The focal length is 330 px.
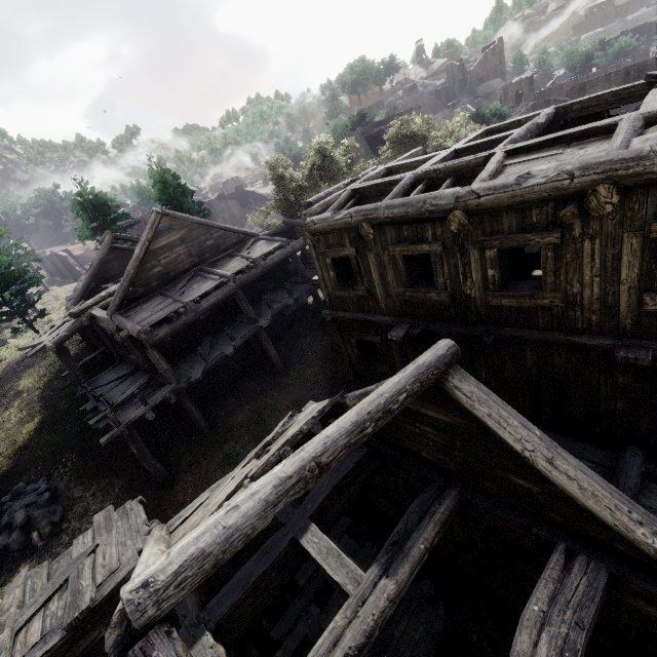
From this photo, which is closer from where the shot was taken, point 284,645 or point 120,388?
point 284,645

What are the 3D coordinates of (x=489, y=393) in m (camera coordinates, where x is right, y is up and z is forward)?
(2.48, -1.01, 5.07)

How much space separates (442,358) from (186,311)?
1181 centimetres

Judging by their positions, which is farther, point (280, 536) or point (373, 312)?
point (373, 312)

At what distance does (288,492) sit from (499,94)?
98015 mm

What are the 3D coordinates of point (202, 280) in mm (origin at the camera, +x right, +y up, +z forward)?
(-5940, 2255, 15516)

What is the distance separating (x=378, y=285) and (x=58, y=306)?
43.5m

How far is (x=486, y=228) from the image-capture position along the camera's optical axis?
20.0ft

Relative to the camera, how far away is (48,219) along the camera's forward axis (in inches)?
2825

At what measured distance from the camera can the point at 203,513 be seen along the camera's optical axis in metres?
6.53

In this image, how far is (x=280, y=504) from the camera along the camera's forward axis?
3604 mm

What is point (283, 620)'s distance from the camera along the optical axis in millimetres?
9234

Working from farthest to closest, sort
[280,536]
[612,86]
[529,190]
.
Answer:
1. [612,86]
2. [280,536]
3. [529,190]

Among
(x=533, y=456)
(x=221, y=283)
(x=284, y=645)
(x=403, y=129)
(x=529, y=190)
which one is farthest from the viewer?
(x=403, y=129)

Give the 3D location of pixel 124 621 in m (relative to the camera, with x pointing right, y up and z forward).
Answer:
(-1.88, -2.71, 3.04)

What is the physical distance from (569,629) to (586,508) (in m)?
1.46

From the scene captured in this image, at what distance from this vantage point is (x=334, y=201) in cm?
1105

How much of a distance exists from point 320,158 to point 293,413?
62.6ft

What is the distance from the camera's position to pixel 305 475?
377 centimetres

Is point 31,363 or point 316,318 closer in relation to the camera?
point 316,318

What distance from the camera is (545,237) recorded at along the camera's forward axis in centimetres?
544

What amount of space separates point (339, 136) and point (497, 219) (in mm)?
39409

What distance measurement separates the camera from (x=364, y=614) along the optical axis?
493cm
